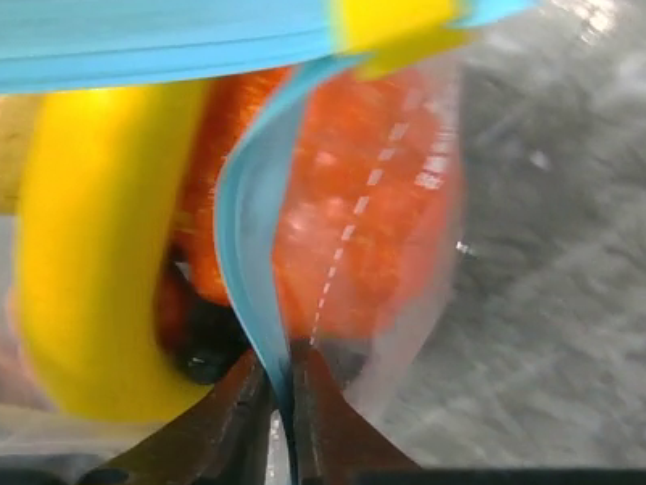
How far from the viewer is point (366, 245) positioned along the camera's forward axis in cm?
15.6

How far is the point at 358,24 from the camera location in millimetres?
112

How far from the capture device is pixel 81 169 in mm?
139

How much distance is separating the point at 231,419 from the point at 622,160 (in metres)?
0.17

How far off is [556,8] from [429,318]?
0.12 metres

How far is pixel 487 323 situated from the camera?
0.25 meters

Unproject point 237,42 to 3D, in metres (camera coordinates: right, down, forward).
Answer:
(-0.015, -0.035, 0.115)

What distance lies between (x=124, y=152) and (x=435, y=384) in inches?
6.87

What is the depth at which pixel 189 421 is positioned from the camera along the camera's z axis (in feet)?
0.31

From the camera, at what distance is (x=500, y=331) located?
249 millimetres

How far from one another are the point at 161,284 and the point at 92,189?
1.27 inches

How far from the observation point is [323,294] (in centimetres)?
15.5

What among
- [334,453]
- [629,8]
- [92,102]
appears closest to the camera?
[334,453]

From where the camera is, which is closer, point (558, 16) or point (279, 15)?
point (279, 15)

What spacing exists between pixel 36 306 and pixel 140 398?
0.04m

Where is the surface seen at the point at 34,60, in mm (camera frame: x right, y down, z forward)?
(-51, -32, 112)

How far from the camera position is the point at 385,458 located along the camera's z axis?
82 mm

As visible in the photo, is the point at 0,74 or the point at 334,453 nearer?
the point at 334,453

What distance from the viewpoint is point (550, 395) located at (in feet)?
0.80

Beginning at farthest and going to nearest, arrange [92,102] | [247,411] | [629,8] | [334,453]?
[629,8] → [92,102] → [247,411] → [334,453]

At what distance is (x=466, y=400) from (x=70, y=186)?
0.18 meters

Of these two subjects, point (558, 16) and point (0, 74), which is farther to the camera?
point (558, 16)

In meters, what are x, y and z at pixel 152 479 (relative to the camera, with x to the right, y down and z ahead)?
(-0.020, 0.028, 0.073)
